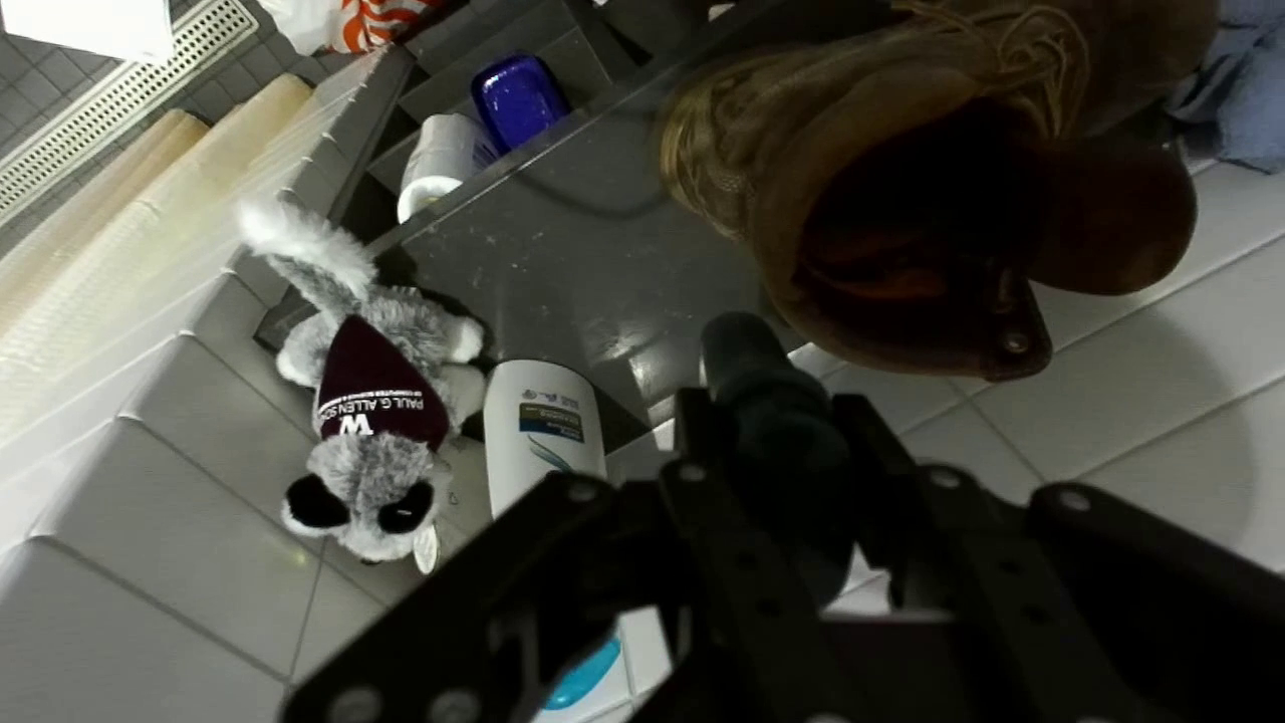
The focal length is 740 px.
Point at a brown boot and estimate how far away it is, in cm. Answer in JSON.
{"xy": [805, 142], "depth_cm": 25.3}
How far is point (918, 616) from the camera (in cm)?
9.7
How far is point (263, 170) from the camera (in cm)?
73.2
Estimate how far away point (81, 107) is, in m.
1.116
